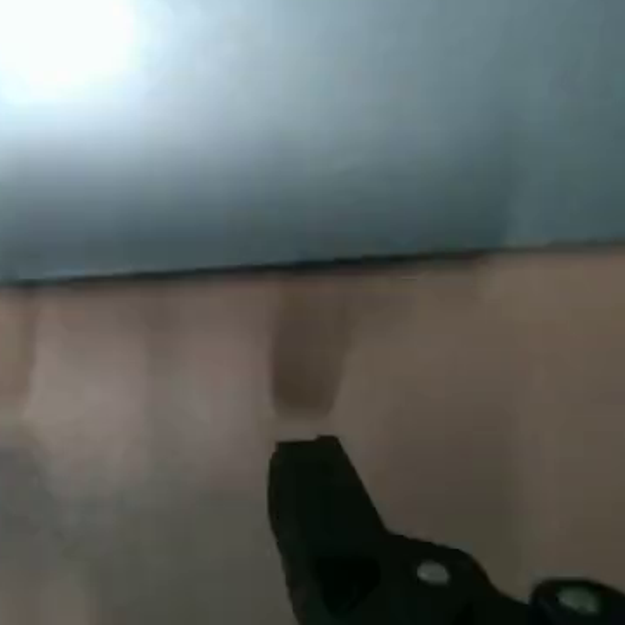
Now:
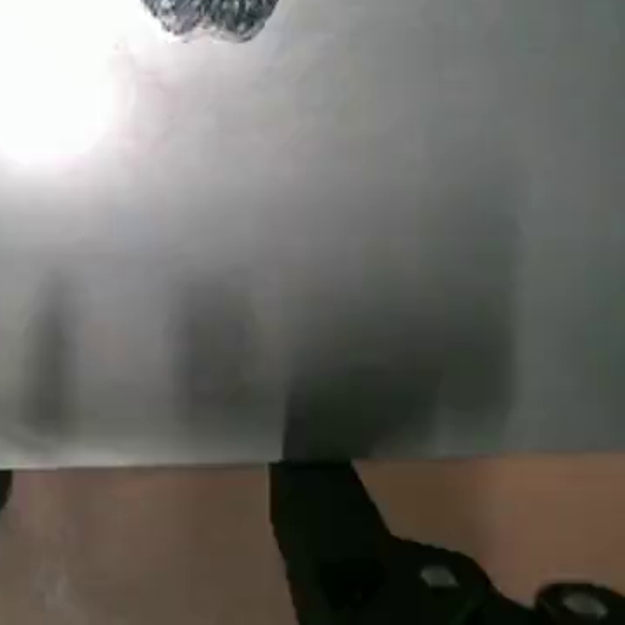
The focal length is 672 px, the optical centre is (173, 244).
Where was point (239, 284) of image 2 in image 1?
out of view
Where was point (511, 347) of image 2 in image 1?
out of view
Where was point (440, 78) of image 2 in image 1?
out of view
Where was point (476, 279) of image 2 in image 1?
out of view
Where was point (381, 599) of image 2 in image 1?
on the gripper
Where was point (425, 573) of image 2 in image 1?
on the gripper
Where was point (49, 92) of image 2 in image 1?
out of view
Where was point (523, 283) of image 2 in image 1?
out of view
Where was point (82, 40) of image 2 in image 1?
out of view
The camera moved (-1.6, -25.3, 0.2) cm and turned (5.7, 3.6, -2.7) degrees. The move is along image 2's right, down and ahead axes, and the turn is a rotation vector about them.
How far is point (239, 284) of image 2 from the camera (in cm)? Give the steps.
In image 1: out of view, so can't triangulate
Depth: about 12.2 cm
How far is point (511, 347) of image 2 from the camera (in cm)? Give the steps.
In image 1: out of view, so can't triangulate
Depth: about 12.3 cm
